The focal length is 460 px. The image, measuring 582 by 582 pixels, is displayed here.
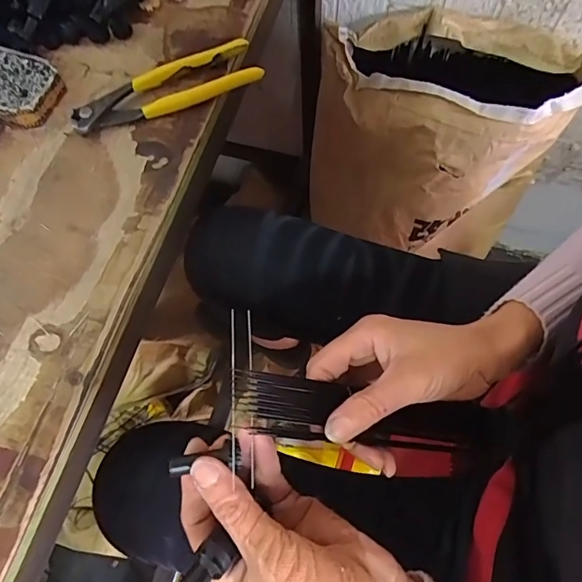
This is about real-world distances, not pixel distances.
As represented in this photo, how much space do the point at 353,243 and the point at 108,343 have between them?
229 millimetres

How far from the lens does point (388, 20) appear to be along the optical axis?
2.161 ft

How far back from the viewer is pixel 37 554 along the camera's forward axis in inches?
11.83

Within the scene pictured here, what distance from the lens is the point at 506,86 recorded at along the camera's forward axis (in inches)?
26.63

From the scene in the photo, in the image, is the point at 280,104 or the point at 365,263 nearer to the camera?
the point at 365,263

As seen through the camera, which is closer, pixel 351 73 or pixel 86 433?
pixel 86 433

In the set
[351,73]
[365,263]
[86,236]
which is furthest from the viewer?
[351,73]

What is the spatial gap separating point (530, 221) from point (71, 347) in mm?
995

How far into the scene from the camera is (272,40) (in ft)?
2.474

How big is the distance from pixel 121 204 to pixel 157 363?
2.083 ft

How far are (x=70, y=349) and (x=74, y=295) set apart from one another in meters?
0.042

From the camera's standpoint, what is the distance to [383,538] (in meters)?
0.390

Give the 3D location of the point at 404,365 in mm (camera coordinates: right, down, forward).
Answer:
(69, 45, 279)

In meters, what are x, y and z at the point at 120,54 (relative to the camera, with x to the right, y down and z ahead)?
(-0.157, -0.218, 0.423)

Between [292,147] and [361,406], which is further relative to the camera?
[292,147]

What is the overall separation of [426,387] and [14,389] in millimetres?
274

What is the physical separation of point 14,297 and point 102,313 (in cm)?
7.1

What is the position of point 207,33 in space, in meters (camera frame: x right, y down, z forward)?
(-0.078, -0.240, 0.430)

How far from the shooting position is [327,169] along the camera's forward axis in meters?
0.832

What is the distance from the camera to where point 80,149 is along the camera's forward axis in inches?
15.32

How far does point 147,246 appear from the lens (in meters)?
0.358

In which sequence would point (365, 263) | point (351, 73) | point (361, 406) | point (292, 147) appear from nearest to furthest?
point (361, 406)
point (365, 263)
point (351, 73)
point (292, 147)

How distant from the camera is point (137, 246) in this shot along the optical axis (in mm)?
356
